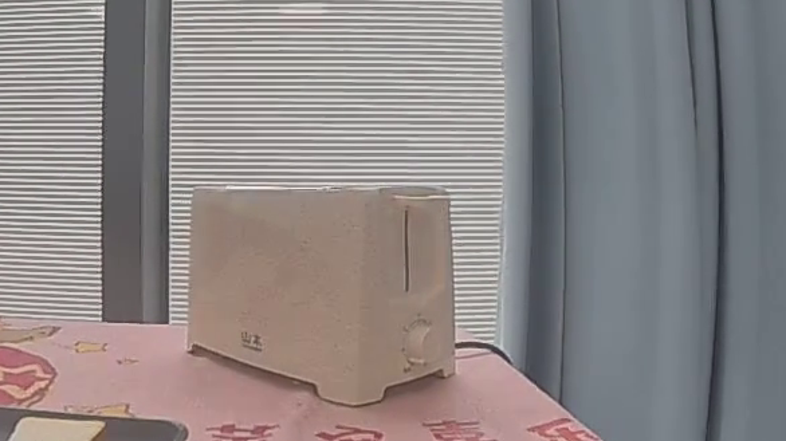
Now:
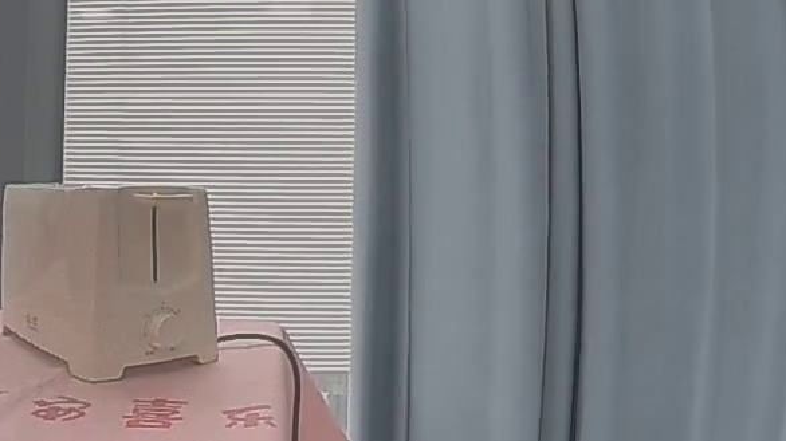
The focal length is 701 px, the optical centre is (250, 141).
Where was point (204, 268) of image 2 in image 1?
[446, 276]
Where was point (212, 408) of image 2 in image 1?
[512, 426]
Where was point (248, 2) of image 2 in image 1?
out of view
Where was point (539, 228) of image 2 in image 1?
[697, 226]
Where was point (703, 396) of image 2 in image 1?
out of view
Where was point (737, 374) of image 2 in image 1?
out of view
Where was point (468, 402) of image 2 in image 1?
[628, 405]
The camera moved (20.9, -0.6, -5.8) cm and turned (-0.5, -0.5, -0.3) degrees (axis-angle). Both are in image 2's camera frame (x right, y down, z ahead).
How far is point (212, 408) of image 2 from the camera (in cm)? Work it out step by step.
Match in image 1: (512, 426)
Lens distortion: too large to triangulate
Estimated depth ≈ 50.3 cm
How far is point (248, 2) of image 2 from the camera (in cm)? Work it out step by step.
Match in image 1: out of view, so can't triangulate
Estimated depth ≈ 116.7 cm
